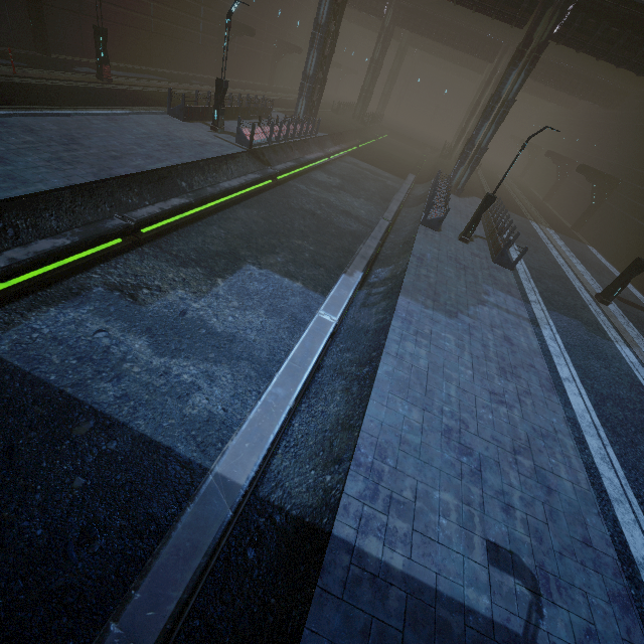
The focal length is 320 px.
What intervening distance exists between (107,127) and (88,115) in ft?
4.44

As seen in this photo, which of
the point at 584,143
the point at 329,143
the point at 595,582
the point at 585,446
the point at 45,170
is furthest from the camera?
the point at 584,143

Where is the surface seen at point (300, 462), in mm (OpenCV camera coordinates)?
(-411, 2667, 6117)

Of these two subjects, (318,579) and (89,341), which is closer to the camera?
(318,579)

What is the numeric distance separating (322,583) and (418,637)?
4.36 ft

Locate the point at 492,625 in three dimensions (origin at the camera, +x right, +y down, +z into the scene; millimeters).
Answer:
(2301, 4093, 4344)

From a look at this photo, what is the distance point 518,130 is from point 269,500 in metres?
86.3

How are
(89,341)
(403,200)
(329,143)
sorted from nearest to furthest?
(89,341) < (403,200) < (329,143)

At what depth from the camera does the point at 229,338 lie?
27.1 ft

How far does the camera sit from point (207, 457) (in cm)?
590

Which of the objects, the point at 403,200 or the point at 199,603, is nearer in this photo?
the point at 199,603

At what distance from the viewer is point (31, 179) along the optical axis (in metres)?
8.91

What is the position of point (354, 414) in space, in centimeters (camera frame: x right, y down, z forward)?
(68, 191, 670)

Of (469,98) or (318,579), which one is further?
(469,98)

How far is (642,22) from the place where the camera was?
1759 centimetres

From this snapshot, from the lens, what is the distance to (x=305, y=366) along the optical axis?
24.0 ft

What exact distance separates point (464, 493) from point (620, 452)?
530 cm

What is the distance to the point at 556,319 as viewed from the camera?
1300cm

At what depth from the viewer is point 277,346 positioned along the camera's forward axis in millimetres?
8555

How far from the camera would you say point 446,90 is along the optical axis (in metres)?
67.5

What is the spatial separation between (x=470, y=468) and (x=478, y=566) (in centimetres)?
165

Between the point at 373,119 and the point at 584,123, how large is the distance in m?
26.3

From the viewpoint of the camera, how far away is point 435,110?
68.8 meters
